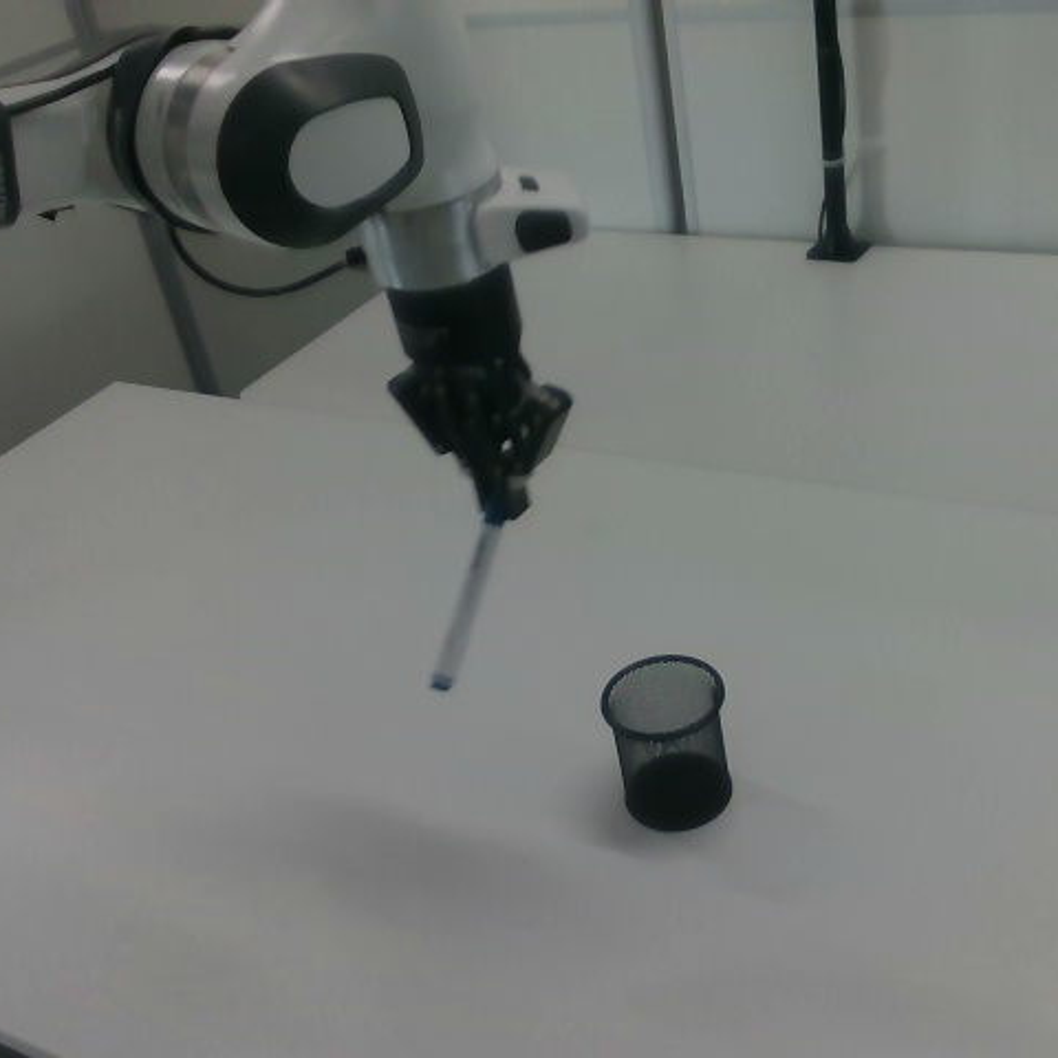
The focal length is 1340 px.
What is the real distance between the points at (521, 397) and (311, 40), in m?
0.24
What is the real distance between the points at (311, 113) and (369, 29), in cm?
6.3
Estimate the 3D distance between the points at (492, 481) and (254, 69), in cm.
32.4
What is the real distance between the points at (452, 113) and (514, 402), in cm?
18.1
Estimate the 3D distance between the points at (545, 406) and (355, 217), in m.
0.18
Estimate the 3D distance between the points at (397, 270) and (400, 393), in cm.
12.9
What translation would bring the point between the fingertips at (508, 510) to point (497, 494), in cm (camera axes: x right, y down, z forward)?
-0.7, -1.0, -0.1
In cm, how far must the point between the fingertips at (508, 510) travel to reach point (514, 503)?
2.0
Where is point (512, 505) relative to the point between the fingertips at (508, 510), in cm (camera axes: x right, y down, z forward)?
0.5, -0.3, -1.9
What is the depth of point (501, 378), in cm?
80.7
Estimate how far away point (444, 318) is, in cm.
77.3
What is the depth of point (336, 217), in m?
0.67
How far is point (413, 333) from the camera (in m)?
0.79
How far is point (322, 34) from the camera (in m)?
0.65
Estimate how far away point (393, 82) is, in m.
0.67
